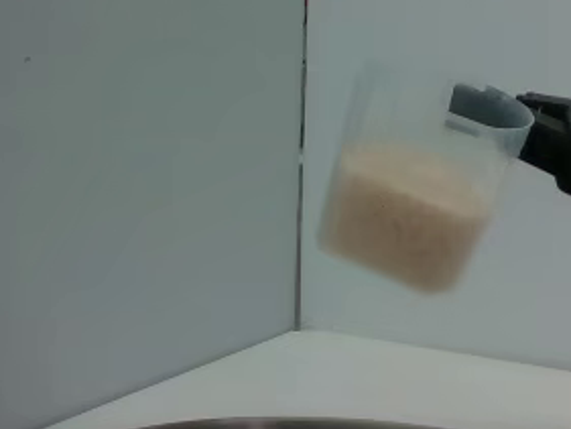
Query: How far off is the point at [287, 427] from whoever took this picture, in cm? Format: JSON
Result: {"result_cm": 42}
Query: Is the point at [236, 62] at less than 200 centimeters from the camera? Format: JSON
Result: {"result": true}
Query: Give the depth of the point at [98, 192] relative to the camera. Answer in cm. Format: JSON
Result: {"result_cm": 72}
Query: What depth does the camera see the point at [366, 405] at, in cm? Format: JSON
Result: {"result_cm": 77}
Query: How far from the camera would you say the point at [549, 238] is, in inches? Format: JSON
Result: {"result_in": 34}
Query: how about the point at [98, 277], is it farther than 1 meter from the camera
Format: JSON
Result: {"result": false}
